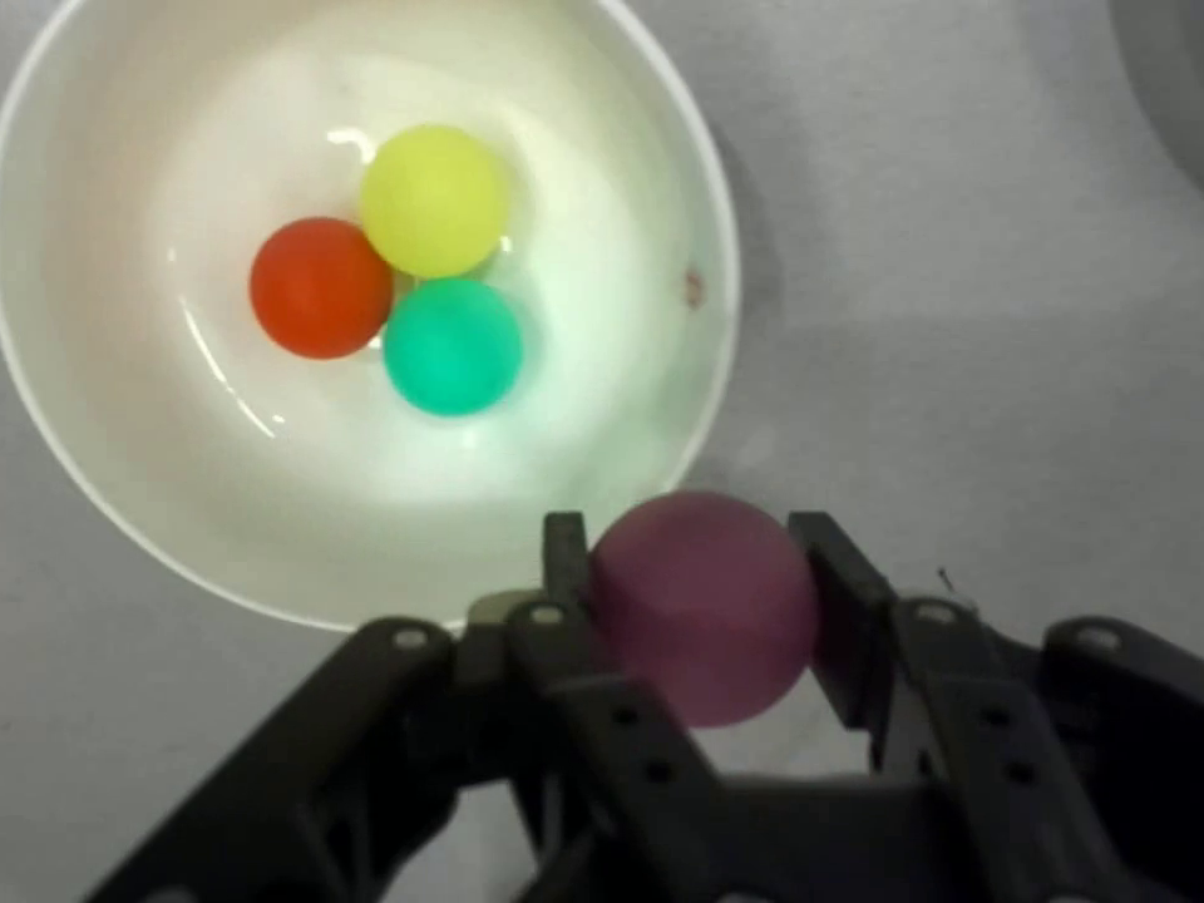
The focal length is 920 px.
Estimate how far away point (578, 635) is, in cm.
12.2
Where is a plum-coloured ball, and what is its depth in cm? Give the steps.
Pixel: (706, 620)
Edge pixels: (624, 518), (792, 686)
Size in pixels = sqrt((792 - 624)^2 + (686 - 518)^2) = 238 px
Real size ≈ 3.8 cm
Distance from the camera = focal length * real size / size in pixels = 920 * 3.8 / 238 = 14.7 cm
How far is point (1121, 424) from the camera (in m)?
0.276
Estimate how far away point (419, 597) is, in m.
0.254
